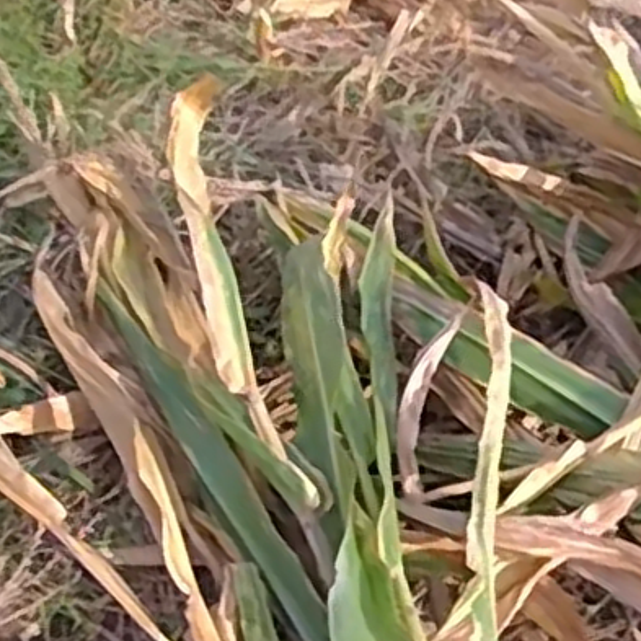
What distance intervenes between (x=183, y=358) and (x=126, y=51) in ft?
2.74

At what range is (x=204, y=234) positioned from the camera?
1050 millimetres

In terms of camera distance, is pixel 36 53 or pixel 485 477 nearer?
pixel 485 477

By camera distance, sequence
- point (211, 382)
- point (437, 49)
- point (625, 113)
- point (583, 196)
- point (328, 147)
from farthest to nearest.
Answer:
point (437, 49) > point (328, 147) > point (583, 196) > point (625, 113) > point (211, 382)

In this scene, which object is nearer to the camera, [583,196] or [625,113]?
[625,113]

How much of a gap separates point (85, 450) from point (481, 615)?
1.657 ft

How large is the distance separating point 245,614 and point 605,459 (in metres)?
0.38

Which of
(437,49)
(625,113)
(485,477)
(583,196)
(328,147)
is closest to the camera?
(485,477)

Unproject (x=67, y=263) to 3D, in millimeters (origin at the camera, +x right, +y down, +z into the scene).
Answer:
(-294, -66, 1147)

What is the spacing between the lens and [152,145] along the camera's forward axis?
45.24 inches

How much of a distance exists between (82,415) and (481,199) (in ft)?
2.25

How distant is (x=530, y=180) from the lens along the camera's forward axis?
4.495 feet

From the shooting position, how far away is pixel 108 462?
1.12 meters

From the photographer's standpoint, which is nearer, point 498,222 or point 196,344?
point 196,344

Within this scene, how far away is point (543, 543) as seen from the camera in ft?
2.92

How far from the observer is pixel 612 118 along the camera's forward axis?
117.7 cm

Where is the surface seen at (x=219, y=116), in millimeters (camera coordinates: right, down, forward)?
(-163, -323, 1617)

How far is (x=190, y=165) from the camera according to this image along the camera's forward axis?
3.819 feet

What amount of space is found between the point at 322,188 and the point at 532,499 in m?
0.56

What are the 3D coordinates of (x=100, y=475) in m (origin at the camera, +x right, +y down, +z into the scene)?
(-0.253, 0.178, 1.118)

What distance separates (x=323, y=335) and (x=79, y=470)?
13.29 inches

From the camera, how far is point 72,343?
1021 millimetres

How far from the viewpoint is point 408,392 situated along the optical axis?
1.03 m
